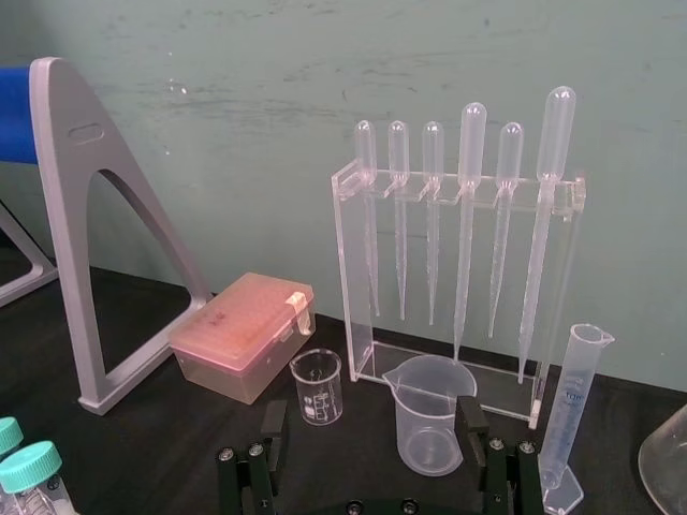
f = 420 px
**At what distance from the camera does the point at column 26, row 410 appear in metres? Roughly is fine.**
The point at column 26, row 410 sits 0.38 m from the camera.

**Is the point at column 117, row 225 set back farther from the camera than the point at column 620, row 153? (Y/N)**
Y

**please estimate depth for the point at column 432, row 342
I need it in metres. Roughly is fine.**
In camera coordinates, the point at column 432, row 342 has a depth of 0.42 m.

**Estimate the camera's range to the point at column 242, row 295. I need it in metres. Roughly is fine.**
The camera sees the point at column 242, row 295 at a depth of 0.41 m.

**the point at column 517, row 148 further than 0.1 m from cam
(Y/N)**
Y

